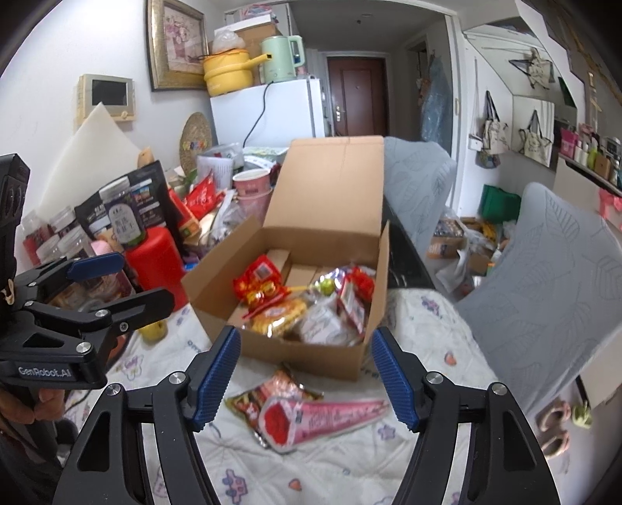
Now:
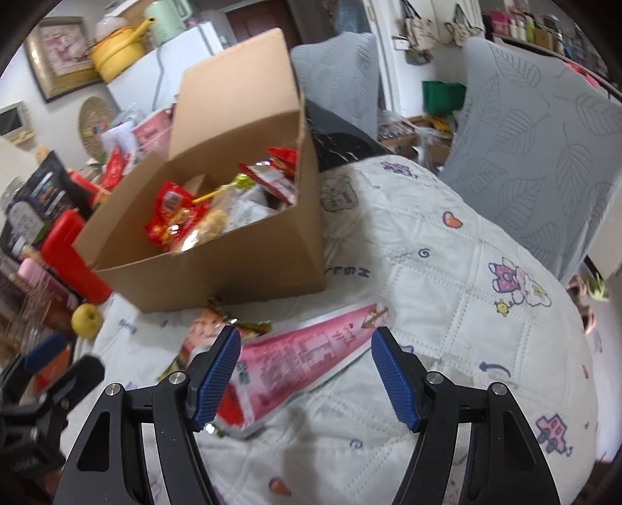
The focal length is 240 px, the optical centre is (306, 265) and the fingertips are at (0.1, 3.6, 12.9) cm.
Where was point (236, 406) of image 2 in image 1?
[285, 434]
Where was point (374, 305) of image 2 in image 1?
[382, 401]
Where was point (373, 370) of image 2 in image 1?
[369, 434]
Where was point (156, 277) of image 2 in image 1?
[245, 339]
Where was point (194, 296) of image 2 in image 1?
[269, 356]
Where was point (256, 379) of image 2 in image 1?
[305, 422]
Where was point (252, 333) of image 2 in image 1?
[310, 396]
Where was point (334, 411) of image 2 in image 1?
[340, 451]
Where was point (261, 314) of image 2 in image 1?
[317, 386]
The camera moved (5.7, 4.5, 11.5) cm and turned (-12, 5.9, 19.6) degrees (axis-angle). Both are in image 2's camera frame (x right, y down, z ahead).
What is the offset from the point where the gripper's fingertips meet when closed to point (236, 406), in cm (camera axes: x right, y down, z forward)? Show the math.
In image 1: (285, 434)
Lens distortion: too large to triangulate
Depth by eye: about 13.9 cm
Right of the camera: about -4.8 cm
Down from the camera: about 9.7 cm
From the fingertips = (right, down, depth) - fingertips = (-4.8, 9.7, 13.9) - (0.1, 3.6, 12.9) = (-4.9, 6.1, 1.0) cm
Is that point where the fingertips would close? no
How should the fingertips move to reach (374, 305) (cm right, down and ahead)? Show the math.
In image 1: (382, 401)
Lens distortion: too large to triangulate
Depth by eye: about 16.1 cm
Right of the camera: about 4.8 cm
Down from the camera: about 2.8 cm
From the fingertips = (right, down, depth) - fingertips = (4.8, 2.8, 16.1) - (0.1, 3.6, 12.9) = (4.7, -0.8, 3.2) cm
Is that point where the fingertips would close? no
